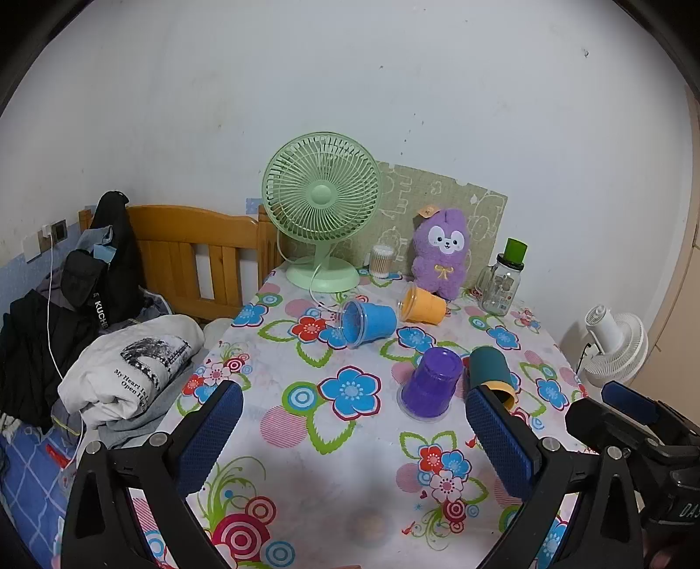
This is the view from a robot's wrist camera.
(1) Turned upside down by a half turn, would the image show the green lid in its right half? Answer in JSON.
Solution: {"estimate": "no"}
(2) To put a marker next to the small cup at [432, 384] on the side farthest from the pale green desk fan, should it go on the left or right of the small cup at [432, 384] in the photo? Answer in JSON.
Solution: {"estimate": "right"}
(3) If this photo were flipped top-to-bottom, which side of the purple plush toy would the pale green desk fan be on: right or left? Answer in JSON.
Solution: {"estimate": "left"}
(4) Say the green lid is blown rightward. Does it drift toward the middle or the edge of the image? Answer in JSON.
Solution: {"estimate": "the edge"}
